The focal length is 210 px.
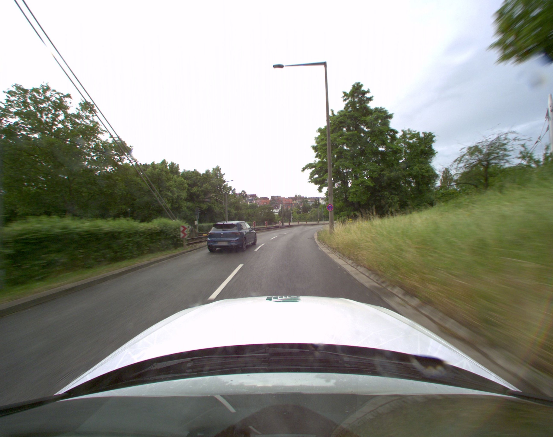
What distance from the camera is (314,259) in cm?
765

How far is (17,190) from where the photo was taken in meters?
23.8

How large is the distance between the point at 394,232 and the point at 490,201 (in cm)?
740

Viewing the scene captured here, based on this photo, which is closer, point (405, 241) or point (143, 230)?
point (405, 241)

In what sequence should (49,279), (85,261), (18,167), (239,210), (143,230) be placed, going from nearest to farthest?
(49,279), (85,261), (143,230), (18,167), (239,210)

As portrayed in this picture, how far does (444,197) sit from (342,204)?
1022 centimetres

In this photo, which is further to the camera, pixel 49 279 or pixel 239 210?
pixel 239 210

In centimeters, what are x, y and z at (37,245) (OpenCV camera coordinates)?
(-604, 69, 514)

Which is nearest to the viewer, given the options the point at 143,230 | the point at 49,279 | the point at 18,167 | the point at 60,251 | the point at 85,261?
the point at 49,279

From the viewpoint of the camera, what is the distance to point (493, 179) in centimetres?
1255

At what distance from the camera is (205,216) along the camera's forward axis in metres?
54.1

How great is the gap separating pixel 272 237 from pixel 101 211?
41.5 metres

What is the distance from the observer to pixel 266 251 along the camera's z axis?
31.7ft

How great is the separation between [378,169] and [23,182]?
1550 inches

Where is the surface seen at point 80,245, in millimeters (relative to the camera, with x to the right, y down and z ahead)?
(-5994, 841, 6218)

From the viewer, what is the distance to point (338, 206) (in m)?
25.2

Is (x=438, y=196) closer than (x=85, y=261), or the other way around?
(x=85, y=261)

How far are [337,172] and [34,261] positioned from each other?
942 inches

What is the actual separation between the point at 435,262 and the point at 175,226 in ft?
35.1

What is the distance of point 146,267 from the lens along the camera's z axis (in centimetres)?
666

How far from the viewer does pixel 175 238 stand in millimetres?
10533

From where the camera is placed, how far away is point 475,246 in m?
3.98

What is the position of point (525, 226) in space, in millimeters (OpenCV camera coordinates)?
(4019, 157, 3387)
